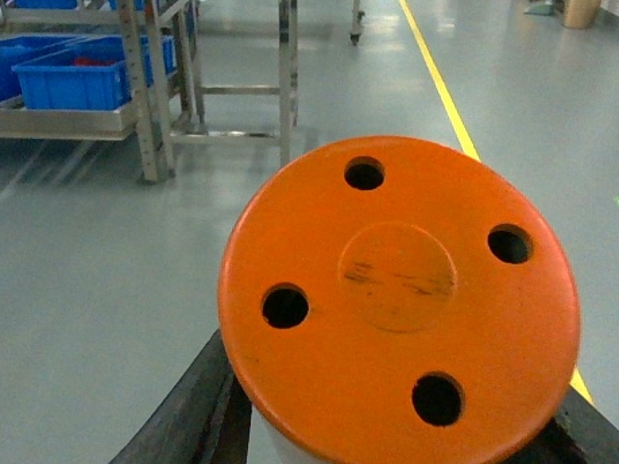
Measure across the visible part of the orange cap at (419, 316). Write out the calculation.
Physical span ≈ 4.4 cm
Opposite edges: (225, 251), (572, 367)
Apparent span = √((572 - 225)² + (367 - 251)²) = 366 px
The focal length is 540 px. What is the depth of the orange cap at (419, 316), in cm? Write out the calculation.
Distance from the camera = focal length × physical span / apparent span = 540 × 4.4 / 366 = 6.5 cm
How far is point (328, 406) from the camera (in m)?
0.062
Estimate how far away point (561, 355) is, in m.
0.064
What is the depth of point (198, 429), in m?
0.067
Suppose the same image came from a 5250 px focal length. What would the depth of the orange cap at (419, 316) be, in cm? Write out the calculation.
Distance from the camera = focal length × physical span / apparent span = 5250 × 4.4 / 366 = 63.1 cm
